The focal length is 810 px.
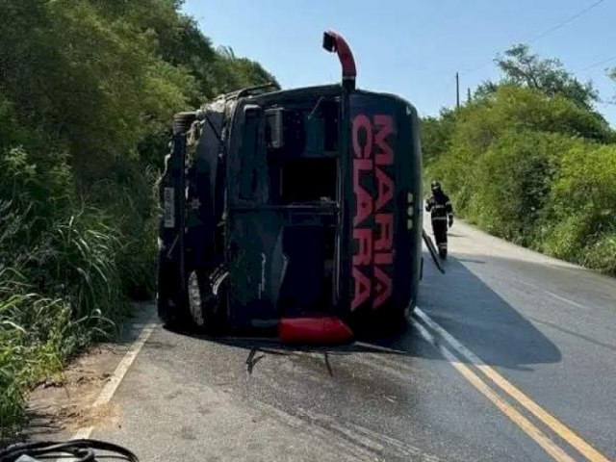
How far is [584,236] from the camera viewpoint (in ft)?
73.8

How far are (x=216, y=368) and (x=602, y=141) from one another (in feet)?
122

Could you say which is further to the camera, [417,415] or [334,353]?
[334,353]

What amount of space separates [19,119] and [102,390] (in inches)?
281

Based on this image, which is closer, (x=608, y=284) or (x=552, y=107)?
(x=608, y=284)

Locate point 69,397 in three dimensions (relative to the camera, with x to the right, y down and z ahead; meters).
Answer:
(-1.92, 1.34, 6.53)

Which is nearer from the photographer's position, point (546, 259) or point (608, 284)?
point (608, 284)

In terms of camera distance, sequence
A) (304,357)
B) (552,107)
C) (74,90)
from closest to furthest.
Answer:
(304,357) → (74,90) → (552,107)

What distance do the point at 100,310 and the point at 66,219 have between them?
1328mm

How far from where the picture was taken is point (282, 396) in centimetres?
654

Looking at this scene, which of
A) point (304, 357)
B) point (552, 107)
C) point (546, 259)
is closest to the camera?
point (304, 357)

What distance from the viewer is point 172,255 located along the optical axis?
9234 mm

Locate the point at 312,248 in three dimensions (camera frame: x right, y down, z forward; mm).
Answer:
(46, 191, 8695)

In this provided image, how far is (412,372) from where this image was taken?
750cm

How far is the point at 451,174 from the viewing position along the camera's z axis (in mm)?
47250

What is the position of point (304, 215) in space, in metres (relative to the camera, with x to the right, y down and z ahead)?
(-0.04, -0.17, 8.64)

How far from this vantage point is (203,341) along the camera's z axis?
8.77m

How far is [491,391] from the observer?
22.3 ft

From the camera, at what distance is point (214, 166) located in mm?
8828

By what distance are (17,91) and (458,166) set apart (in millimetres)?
35737

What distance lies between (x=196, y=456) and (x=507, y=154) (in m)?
27.0

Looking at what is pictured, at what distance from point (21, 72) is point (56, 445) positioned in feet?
29.4

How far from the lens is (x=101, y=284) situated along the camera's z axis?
926cm
